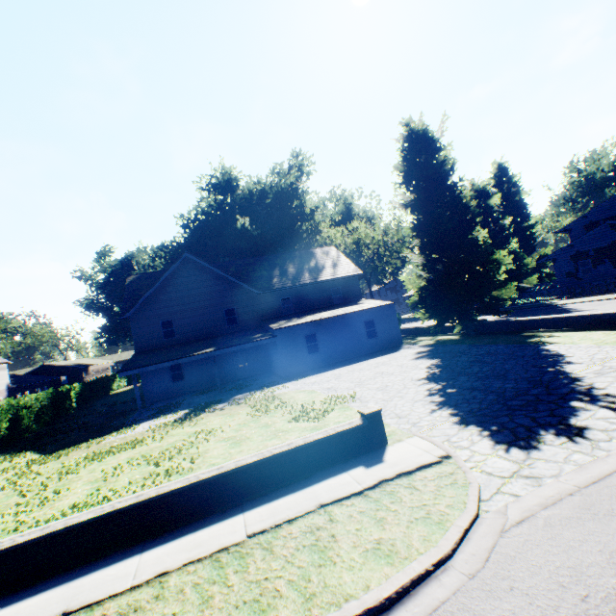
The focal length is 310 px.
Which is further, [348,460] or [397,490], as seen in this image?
[348,460]

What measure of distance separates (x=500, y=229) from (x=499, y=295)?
18466 mm

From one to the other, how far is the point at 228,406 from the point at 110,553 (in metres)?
10.6

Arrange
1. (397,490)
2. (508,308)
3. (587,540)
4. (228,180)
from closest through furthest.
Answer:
1. (587,540)
2. (397,490)
3. (508,308)
4. (228,180)

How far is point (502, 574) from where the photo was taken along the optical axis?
3.61m

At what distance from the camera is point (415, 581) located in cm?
373

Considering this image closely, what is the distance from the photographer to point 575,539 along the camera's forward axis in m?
3.85

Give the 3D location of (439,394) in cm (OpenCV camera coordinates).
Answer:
(453, 297, 1062)

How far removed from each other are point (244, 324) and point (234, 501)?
2073 cm

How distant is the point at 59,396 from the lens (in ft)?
84.0

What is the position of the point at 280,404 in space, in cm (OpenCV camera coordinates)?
(-125, 442, 1408)

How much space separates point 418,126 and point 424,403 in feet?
65.7

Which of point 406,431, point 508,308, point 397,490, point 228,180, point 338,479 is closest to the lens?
point 397,490

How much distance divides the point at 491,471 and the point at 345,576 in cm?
332

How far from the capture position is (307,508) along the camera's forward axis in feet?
18.4

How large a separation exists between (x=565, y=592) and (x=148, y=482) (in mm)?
9120

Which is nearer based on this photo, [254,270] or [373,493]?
[373,493]

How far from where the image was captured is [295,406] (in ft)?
43.3

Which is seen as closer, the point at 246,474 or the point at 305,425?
the point at 246,474

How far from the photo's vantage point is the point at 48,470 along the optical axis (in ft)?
39.1

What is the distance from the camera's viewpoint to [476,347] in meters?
17.0

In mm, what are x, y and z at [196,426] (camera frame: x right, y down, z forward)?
(-4856, 5192, 13453)

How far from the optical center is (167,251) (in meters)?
41.6
